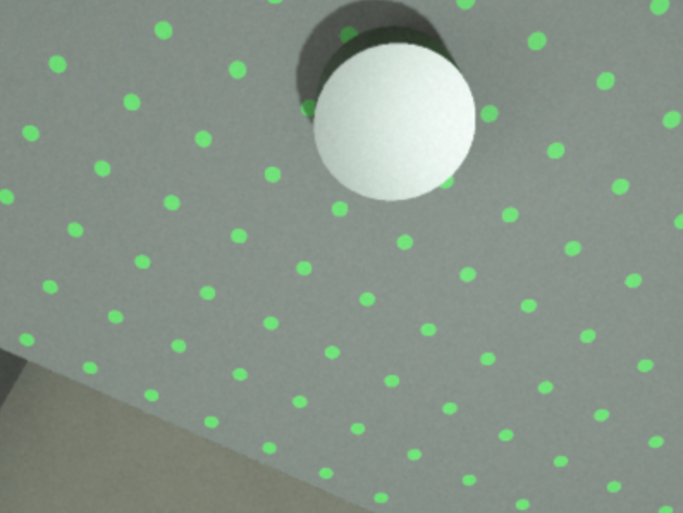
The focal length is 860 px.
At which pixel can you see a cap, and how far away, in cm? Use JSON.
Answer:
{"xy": [393, 114], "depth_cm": 26.3}

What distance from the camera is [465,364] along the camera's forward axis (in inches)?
13.06

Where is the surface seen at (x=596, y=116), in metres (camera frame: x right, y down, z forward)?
(0.083, -0.045, 0.291)

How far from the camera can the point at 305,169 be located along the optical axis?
0.297 meters

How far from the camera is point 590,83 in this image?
0.938ft

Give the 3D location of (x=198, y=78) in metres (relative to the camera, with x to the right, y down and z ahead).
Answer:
(-0.047, -0.058, 0.283)

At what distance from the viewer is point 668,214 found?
0.306m

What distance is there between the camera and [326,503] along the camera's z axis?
0.935m

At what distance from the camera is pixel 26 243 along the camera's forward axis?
308mm

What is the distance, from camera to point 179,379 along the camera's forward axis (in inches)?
13.15

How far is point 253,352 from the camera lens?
1.079 feet
